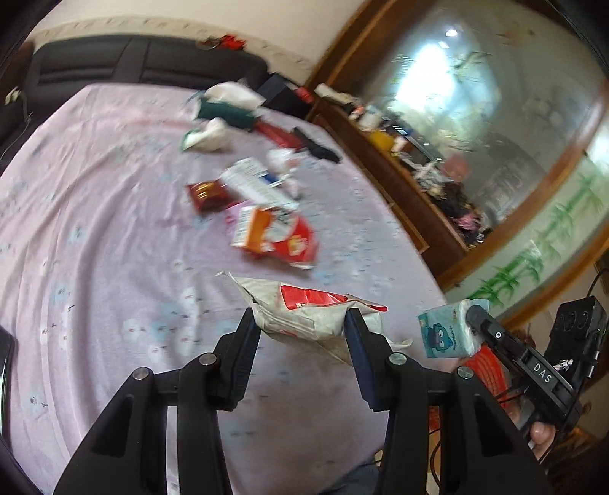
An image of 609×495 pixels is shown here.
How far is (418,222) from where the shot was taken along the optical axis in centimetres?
75.3

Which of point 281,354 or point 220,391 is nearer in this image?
point 220,391

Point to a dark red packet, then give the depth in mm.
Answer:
(208,194), 282 mm

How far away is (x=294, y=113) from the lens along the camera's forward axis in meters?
1.274

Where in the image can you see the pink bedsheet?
(95, 229)

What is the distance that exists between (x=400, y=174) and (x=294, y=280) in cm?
68.6

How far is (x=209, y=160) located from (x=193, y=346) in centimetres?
31.9

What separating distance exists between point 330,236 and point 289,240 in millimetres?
158

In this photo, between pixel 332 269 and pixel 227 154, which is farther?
pixel 227 154

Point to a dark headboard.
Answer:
[145, 61]

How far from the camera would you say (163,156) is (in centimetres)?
31.9

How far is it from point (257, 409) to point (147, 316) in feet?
0.443

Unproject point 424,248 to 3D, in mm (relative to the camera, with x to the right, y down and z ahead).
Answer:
(429, -20, 748)

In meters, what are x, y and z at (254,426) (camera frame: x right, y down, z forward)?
(-0.044, 0.157, 0.167)

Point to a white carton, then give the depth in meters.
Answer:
(255, 183), 0.321 meters

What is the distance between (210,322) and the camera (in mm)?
213

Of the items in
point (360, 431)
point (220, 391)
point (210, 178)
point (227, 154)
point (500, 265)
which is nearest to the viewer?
point (220, 391)

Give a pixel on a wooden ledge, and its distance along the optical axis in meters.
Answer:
(400, 179), 0.784 meters

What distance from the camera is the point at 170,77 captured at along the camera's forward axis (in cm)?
91.8

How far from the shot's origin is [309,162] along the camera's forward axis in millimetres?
575

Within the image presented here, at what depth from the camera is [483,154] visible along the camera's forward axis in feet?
7.164

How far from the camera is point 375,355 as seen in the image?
0.081 m
